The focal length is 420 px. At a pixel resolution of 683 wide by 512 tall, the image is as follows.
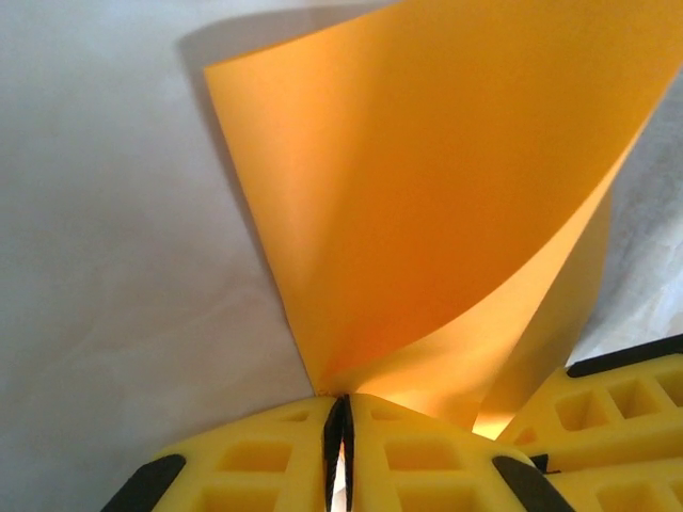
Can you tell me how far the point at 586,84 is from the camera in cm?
8.2

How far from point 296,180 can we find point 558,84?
5.5cm

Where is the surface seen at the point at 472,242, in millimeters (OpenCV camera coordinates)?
(29, -4, 87)

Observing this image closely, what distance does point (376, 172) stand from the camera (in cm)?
7.2

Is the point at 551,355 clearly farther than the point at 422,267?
Yes

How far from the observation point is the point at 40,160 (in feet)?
0.161

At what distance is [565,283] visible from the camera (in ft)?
0.404

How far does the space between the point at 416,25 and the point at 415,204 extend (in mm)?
30

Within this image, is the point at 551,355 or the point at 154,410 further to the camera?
the point at 551,355

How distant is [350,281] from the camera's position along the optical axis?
0.078m

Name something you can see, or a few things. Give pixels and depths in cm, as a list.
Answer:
- sheet [427,181]: 7.7 cm

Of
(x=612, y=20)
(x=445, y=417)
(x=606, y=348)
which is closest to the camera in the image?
(x=612, y=20)

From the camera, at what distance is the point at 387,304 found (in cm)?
8.4

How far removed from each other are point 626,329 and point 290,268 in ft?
0.541

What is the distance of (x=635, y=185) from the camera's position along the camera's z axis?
0.131 m

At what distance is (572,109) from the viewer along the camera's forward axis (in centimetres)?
8.3

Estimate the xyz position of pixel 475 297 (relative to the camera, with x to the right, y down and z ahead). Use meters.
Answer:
(0.031, 0.008, 0.094)

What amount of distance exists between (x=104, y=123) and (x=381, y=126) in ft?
0.133
